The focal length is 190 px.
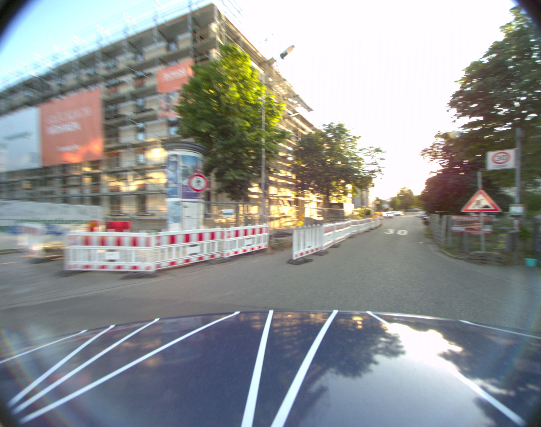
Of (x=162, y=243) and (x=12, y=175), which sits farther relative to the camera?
(x=12, y=175)

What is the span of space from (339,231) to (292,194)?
13.5 metres

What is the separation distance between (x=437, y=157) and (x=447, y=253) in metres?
8.29

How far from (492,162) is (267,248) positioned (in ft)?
26.4

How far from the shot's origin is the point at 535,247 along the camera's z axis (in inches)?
222

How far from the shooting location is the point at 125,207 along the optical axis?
17.0 metres

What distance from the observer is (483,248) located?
30.2ft

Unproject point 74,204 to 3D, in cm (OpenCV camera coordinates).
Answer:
(-2007, -115, 1933)

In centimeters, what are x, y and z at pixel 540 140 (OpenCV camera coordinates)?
(799, -224, 563)

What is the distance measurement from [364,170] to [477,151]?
8960 mm

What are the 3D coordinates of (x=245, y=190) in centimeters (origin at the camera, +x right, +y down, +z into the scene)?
(-131, -125, 957)

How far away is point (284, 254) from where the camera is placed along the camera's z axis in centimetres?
820

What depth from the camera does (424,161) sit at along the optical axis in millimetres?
14233

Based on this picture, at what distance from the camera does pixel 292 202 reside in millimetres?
19189

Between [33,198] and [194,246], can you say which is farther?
[33,198]

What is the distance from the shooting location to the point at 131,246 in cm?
464

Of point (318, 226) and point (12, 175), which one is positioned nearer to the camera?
point (318, 226)

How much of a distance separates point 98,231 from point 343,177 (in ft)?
53.7

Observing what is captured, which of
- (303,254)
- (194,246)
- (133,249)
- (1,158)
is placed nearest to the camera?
(133,249)

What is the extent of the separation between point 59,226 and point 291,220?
15809 mm

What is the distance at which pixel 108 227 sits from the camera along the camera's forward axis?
9.81 metres

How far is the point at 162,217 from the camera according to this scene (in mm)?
15662

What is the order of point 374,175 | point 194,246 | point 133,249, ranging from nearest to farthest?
1. point 133,249
2. point 194,246
3. point 374,175
